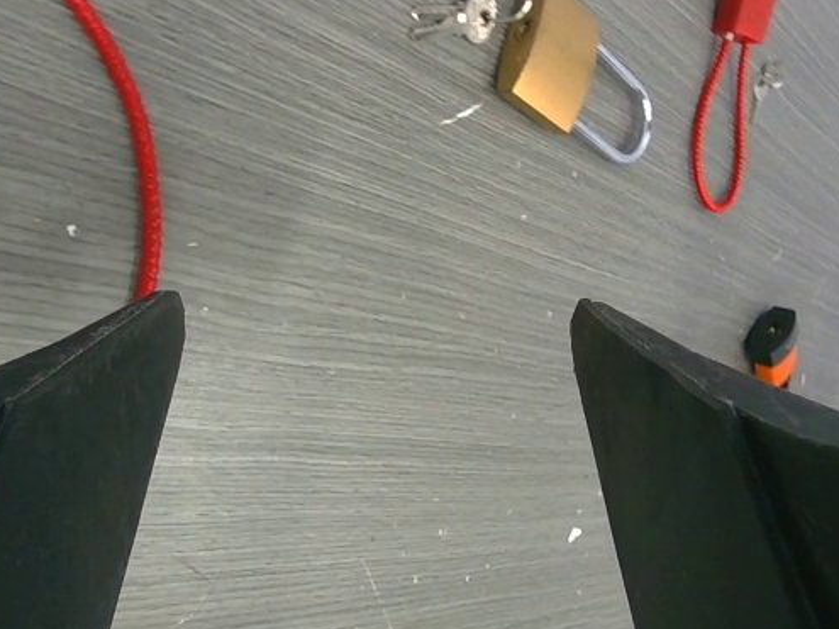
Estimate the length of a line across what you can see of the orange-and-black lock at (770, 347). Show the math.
True size ~ 3.4 cm
Edge pixels: (744, 347), (795, 347)
Size in pixels = 795 - 744 = 51 px
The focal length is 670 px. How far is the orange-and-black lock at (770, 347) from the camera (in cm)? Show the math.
Distance from the camera = focal length * true size / size in pixels = 670 * 3.4 / 51 = 44.7 cm
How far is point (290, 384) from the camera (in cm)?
24.1
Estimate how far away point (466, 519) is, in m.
0.307
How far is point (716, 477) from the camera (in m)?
0.084
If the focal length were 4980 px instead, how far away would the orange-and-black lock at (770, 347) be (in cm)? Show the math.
Distance from the camera = focal length * true size / size in pixels = 4980 * 3.4 / 51 = 332.0 cm
